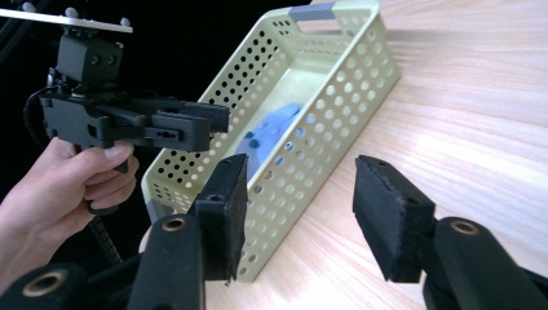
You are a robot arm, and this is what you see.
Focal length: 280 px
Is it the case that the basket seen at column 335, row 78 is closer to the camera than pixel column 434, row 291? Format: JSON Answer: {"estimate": false}
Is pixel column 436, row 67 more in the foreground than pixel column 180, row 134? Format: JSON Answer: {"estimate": false}
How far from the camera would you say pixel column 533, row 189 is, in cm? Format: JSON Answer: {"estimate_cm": 17.6}
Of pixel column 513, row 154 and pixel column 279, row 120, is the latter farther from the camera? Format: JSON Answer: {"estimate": true}
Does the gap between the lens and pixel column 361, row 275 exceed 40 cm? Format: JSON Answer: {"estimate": false}
